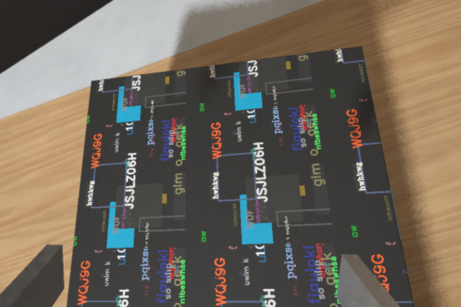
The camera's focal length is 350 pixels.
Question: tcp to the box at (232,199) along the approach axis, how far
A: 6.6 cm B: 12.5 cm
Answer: A: 6.6 cm

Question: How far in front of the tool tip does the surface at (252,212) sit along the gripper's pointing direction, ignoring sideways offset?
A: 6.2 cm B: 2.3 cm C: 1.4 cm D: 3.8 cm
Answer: A: 6.2 cm

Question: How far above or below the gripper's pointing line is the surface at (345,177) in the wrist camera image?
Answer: up 0.7 cm

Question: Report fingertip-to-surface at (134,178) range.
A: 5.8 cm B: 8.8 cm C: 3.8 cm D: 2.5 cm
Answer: B: 8.8 cm

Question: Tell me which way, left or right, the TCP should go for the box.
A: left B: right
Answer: B: right

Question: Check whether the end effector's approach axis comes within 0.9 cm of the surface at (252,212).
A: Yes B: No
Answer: B: No

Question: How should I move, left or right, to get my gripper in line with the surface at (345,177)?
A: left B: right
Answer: B: right

